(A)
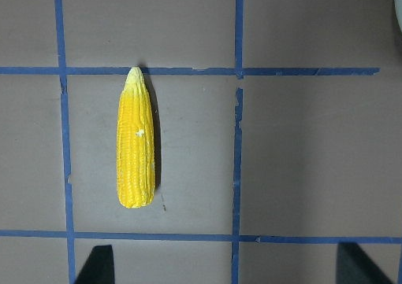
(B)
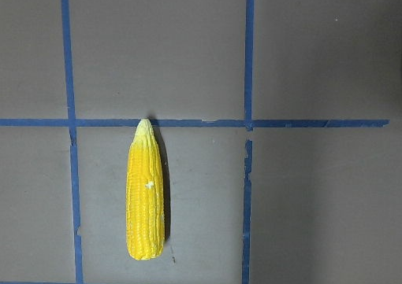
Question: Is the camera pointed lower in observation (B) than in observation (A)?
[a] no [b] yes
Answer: a

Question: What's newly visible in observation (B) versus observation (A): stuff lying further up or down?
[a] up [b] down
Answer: a

